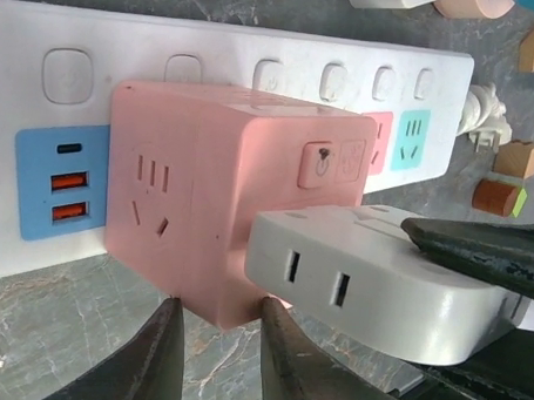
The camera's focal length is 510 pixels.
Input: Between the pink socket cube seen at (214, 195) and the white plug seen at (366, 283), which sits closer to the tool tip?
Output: It's the pink socket cube.
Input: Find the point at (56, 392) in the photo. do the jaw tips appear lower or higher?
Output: The jaw tips are higher in the photo.
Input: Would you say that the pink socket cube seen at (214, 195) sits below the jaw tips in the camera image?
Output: No.
